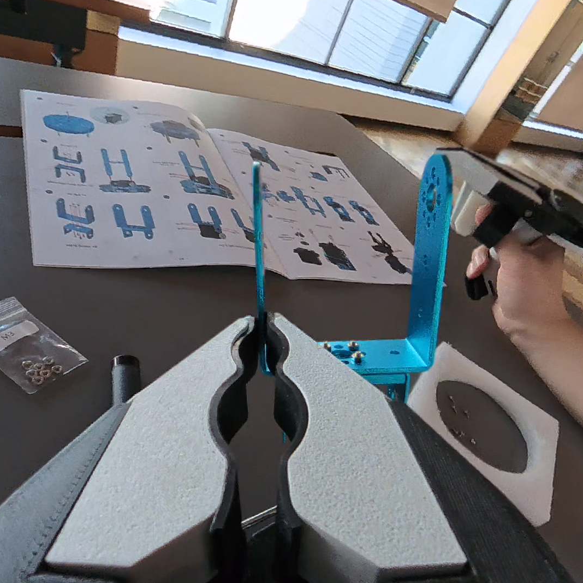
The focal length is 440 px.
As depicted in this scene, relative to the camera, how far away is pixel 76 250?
1.062 ft

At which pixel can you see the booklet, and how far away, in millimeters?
(138, 187), 412 millimeters

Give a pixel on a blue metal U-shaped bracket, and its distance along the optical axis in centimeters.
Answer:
(429, 267), 14.3 centimeters

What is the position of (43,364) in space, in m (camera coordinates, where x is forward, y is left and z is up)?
(0.240, 0.143, -0.043)

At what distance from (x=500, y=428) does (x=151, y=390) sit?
0.343m

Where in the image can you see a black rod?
(126,382)

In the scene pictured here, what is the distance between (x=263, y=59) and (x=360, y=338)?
4366 mm

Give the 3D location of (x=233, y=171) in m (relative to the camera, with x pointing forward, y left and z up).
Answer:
(0.523, 0.068, 0.129)

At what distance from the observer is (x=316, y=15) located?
14.400ft

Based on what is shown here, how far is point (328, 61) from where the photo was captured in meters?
4.789

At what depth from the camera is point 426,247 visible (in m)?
0.146

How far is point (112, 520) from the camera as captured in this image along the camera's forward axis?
6.4cm

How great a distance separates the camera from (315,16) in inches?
172.35

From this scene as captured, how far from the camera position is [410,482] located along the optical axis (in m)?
0.074

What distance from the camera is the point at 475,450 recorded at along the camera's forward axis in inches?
12.77
